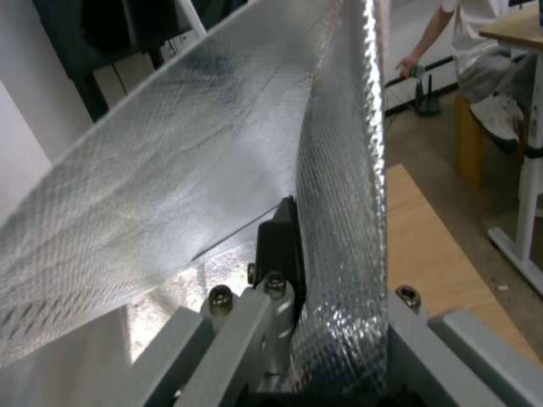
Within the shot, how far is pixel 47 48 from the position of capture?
0.753 metres

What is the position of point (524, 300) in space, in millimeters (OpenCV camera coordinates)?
(987, 279, 1074)

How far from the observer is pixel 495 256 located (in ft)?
4.125

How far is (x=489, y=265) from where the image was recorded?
1232 millimetres

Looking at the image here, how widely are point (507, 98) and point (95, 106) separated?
5.070 feet

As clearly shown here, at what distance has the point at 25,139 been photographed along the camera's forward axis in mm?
654

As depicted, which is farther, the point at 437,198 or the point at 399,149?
the point at 399,149

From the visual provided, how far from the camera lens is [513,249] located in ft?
3.936

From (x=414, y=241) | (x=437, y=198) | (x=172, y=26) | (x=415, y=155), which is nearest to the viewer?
(x=414, y=241)

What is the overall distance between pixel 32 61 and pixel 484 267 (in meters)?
1.740

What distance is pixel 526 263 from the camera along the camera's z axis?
112.8 centimetres

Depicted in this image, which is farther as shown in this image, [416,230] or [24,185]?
[24,185]

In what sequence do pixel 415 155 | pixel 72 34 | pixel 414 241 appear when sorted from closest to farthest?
pixel 414 241, pixel 72 34, pixel 415 155

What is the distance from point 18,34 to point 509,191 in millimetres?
2120

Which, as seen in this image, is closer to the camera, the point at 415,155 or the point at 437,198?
the point at 437,198

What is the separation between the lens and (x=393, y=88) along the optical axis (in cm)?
257.8

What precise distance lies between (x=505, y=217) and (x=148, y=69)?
177.7 centimetres

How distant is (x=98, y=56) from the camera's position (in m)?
0.739

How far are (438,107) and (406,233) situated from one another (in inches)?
95.28

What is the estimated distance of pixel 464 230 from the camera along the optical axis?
1427mm

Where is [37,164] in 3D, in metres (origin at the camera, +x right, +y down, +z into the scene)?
(-0.584, -0.077, 0.673)

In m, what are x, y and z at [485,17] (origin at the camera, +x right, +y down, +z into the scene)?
(1.013, -0.679, 1.300)

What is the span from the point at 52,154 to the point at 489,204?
191.9cm
